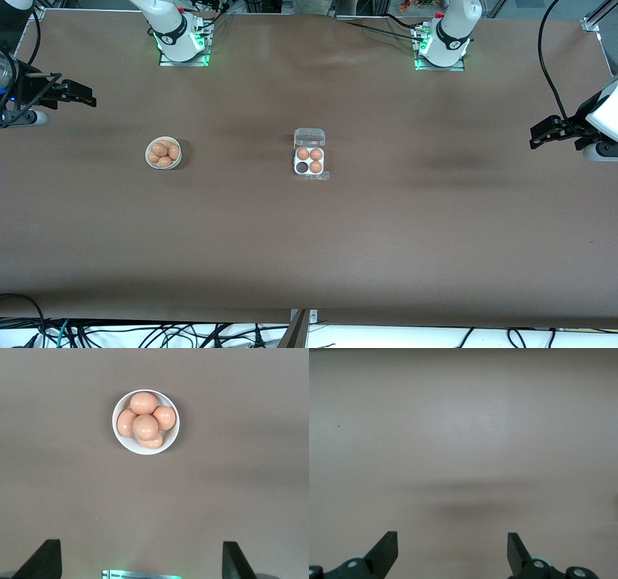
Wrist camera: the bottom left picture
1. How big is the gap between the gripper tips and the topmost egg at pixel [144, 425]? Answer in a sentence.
The gap between the jaw tips and the topmost egg at pixel [144, 425] is about 30.9 centimetres.
